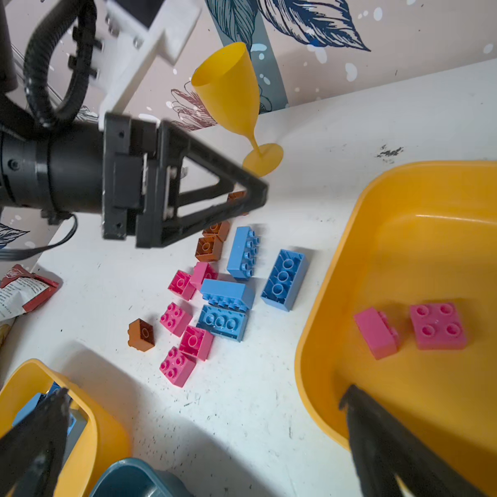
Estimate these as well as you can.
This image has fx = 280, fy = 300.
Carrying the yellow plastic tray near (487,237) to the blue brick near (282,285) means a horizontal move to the left in the frame.
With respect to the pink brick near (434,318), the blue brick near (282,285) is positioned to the left in the frame.
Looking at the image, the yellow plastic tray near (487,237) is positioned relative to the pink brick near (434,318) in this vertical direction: up.
